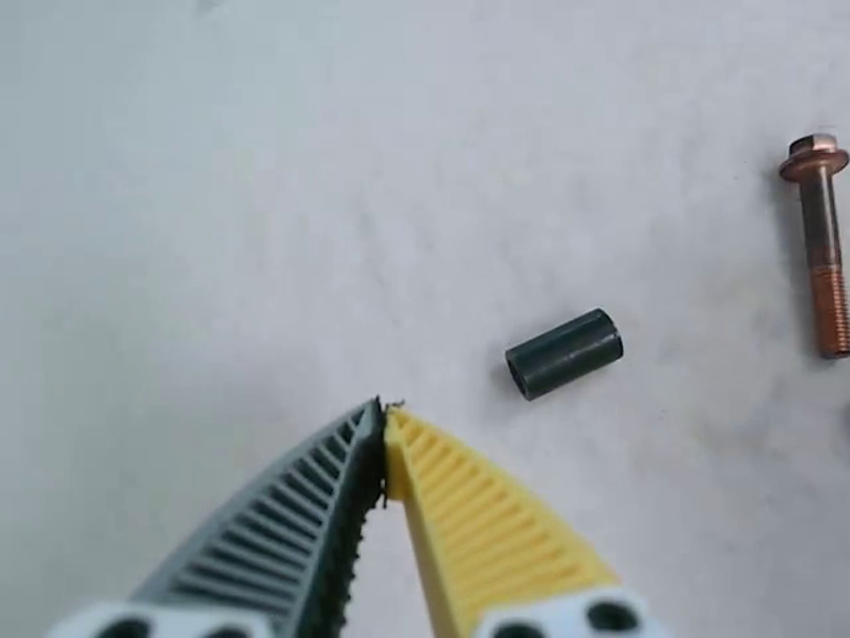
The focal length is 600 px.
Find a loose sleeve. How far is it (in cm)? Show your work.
Location: (565, 355)
Opposite edges: (512, 378), (617, 329)
Span in pixels = sqrt((617 - 512)^2 + (378 - 329)^2) = 116 px
Real span: about 3.7 cm
Depth = focal length * real span / span in pixels = 600 * 3.7 / 116 = 19.1 cm
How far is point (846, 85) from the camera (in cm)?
23.2
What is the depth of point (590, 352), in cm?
19.2
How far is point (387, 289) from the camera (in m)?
0.222
